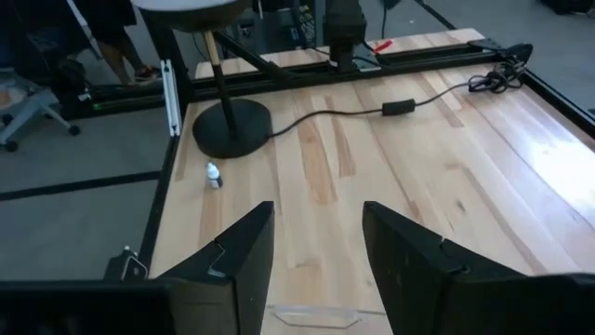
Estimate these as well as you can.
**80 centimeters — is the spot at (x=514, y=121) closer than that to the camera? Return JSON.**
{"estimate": true}

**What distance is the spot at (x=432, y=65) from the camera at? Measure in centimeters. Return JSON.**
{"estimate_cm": 69.2}

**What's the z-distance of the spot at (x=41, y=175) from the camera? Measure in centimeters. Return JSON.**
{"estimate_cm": 178.0}

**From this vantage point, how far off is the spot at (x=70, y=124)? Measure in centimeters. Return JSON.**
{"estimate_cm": 207.6}

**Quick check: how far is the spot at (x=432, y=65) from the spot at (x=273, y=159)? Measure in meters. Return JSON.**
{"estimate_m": 0.445}

